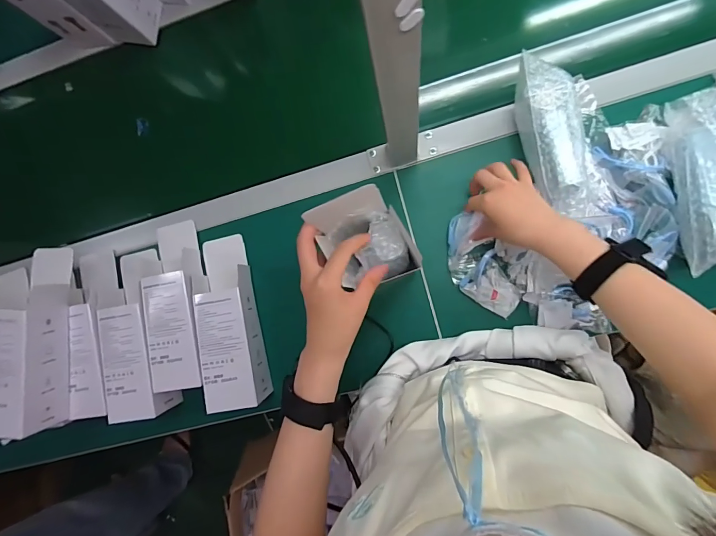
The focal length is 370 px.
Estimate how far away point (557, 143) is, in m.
0.44
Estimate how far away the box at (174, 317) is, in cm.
55.5
